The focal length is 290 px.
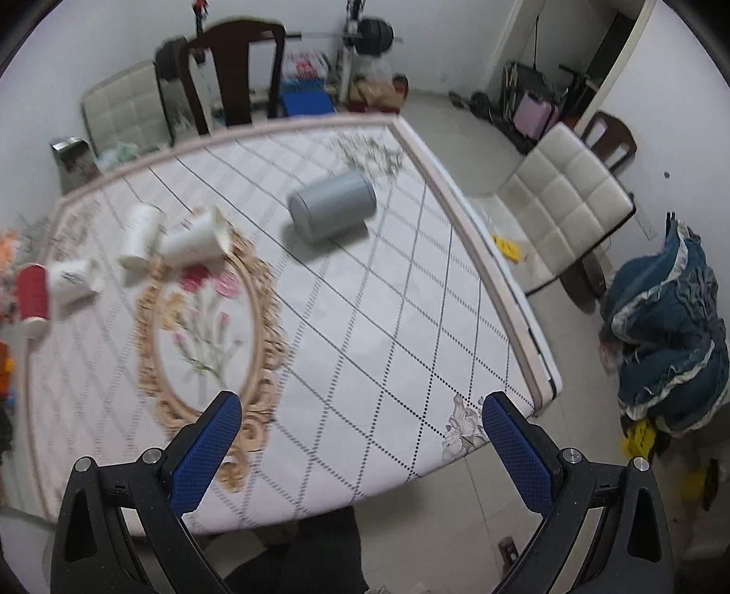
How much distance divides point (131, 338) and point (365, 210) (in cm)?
38.2

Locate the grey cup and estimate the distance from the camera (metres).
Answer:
(333, 205), 0.361 metres

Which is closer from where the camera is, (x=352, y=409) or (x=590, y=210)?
(x=352, y=409)

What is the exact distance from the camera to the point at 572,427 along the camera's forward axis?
1076mm

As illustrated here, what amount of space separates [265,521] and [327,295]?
299 mm

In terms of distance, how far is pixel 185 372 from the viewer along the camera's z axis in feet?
0.987

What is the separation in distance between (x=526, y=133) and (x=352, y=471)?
2913 mm

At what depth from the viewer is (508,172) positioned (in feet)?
6.370

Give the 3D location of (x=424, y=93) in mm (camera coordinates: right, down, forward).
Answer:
(574, -1984, 2247)

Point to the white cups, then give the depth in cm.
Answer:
[196,239], 32.3 cm

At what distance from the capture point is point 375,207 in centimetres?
39.2

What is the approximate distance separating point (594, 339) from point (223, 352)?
190.5cm

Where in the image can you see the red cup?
(33, 293)

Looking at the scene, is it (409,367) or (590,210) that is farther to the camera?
(590,210)

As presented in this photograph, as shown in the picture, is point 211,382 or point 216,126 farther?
point 216,126

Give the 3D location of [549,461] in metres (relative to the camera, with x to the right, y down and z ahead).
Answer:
(0.054, 0.047, 0.061)

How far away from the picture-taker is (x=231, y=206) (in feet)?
1.391

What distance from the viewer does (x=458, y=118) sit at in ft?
7.386

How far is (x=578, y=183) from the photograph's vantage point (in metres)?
0.696

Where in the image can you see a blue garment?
(668, 330)

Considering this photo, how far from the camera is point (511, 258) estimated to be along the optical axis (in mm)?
874
